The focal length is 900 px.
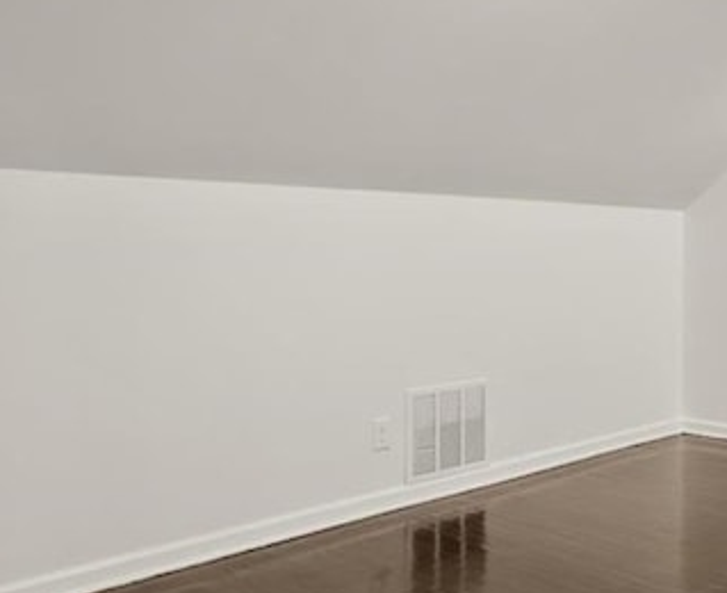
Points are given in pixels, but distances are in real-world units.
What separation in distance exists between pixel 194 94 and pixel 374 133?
0.80 meters

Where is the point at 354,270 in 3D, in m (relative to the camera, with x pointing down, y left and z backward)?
(-0.11, 0.03, -3.82)

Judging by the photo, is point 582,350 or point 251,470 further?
point 582,350

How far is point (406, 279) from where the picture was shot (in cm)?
401

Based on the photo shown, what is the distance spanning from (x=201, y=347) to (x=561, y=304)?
6.88ft

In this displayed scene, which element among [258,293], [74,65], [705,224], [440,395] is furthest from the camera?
[705,224]

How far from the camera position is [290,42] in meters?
2.95

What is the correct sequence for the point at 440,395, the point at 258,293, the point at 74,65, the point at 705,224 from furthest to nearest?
the point at 705,224 > the point at 440,395 > the point at 258,293 > the point at 74,65

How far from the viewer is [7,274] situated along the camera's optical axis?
2958mm

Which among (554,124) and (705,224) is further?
(705,224)

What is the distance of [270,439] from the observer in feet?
11.7

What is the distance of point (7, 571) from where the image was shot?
2.99 m

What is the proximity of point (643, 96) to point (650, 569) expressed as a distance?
7.11 feet

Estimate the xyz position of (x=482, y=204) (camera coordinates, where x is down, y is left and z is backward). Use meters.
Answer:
(-0.45, -0.58, -4.30)

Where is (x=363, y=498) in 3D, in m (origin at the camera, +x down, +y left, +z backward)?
(0.85, -0.01, -3.86)

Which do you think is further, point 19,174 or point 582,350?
point 582,350

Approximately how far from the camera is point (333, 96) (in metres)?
3.26

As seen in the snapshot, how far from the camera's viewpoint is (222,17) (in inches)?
108

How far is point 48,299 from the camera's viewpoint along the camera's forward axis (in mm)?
3035

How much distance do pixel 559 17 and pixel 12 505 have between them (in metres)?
2.55

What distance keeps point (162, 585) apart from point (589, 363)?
2587 mm

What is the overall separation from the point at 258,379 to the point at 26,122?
1.25 m

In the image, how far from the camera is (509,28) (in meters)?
3.33
